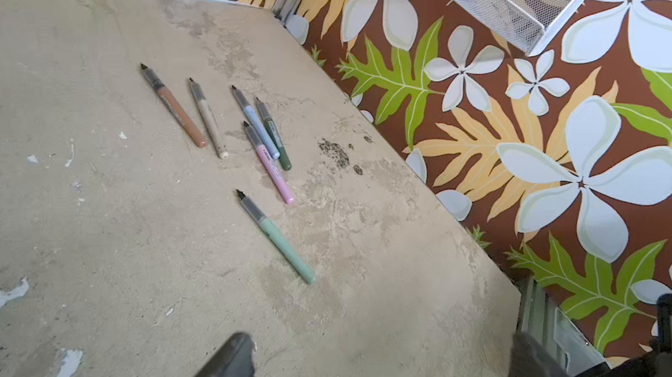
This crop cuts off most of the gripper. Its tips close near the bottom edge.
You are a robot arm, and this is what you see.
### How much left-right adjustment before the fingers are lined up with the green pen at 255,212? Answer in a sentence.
The sideways correction needed to align the end effector with the green pen at 255,212 is 12.9 cm to the left.

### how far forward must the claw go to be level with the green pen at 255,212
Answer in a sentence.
The axial distance from the jaws to the green pen at 255,212 is 25.6 cm.

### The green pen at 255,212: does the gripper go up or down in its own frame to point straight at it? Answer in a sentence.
To aim directly at the green pen at 255,212, the end effector must shift, in its own frame, down.

